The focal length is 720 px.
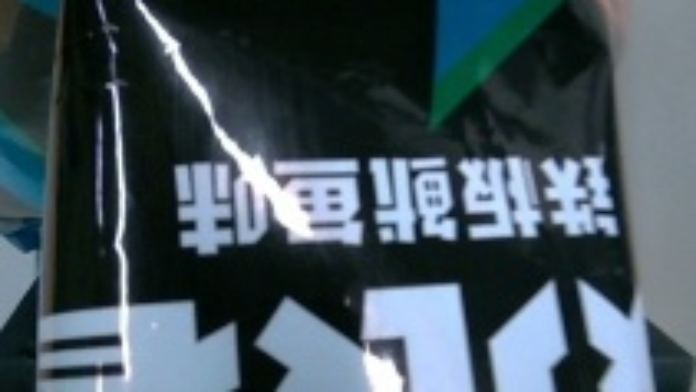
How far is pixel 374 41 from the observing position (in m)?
0.068

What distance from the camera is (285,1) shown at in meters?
0.066

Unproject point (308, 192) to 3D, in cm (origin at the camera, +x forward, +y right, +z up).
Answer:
(6.4, -0.4, 0.0)

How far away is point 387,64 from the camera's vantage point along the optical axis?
0.068m

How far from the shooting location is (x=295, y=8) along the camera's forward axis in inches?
2.61

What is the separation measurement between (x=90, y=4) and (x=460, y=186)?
37mm

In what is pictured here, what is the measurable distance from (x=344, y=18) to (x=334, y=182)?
1.5 centimetres

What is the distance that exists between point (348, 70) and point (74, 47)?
0.025 metres

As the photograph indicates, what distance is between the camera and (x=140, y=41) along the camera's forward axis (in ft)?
0.205

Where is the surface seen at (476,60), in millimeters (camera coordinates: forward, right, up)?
(70, 11, 12)

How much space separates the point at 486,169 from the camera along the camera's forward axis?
68mm

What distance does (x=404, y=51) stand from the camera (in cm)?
6.8

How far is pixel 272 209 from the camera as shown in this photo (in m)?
0.063

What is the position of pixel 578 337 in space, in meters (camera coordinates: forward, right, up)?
(0.067, 0.020, -0.013)

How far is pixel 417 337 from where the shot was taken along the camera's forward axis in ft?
0.209
